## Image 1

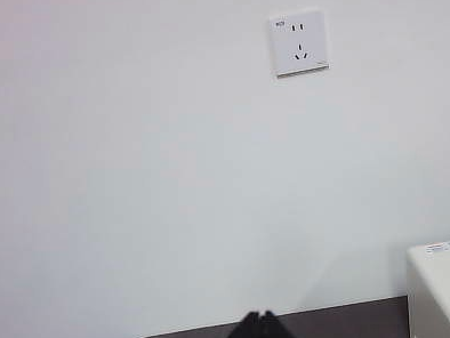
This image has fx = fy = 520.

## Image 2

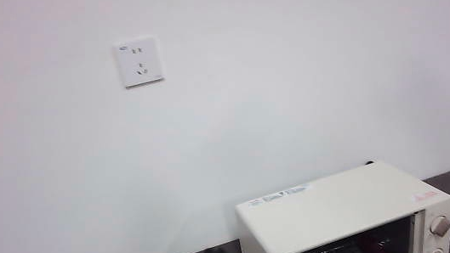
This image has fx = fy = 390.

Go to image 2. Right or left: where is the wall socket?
left
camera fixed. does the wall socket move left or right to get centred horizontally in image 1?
left
